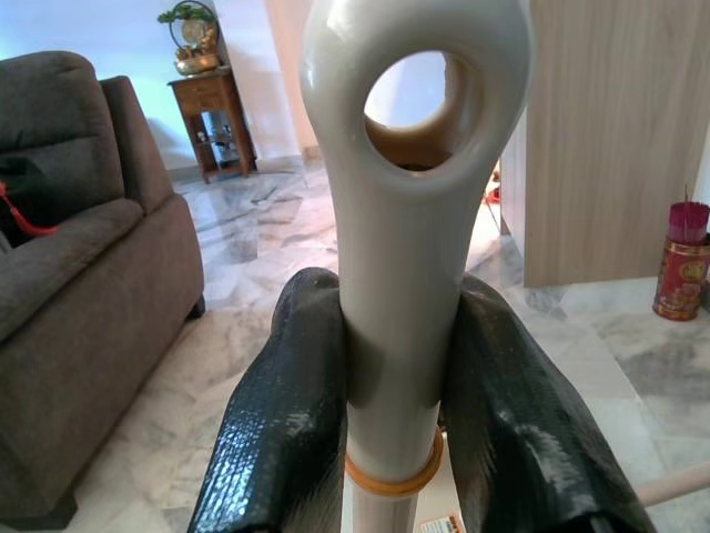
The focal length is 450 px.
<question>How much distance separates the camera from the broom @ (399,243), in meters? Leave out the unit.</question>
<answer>0.065</answer>
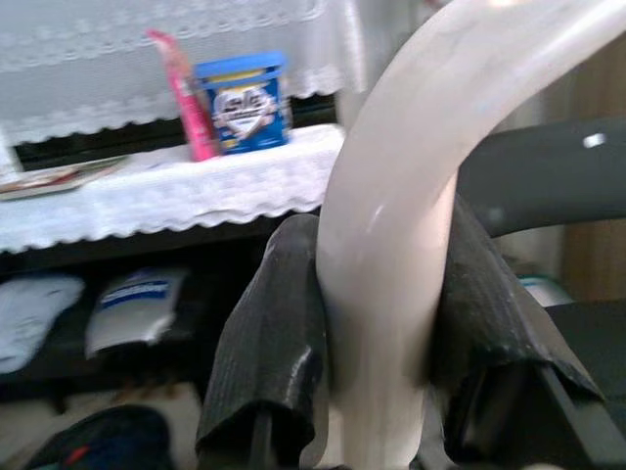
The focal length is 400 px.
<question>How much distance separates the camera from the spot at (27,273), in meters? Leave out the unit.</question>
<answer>0.854</answer>
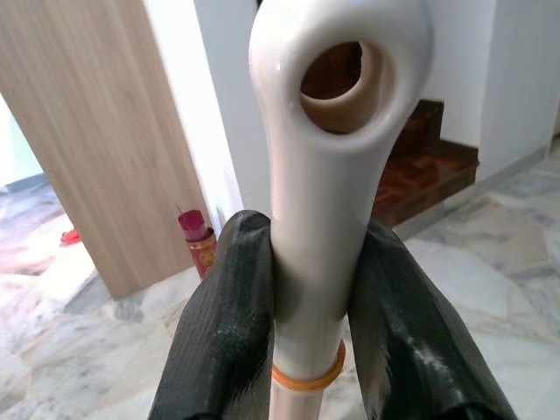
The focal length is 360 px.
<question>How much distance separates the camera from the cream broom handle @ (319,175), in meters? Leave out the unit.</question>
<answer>0.062</answer>
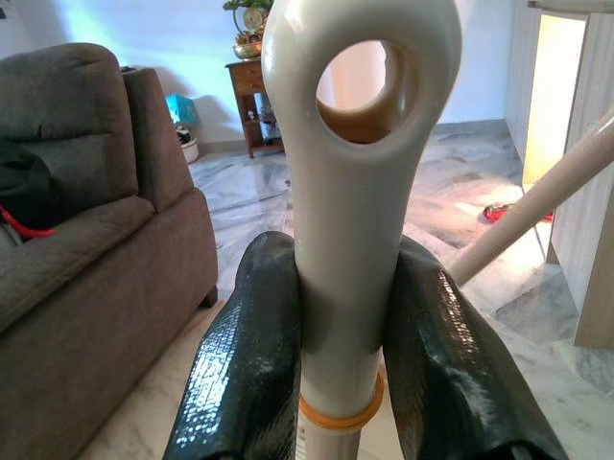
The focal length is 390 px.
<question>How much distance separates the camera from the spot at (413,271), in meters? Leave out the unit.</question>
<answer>0.075</answer>
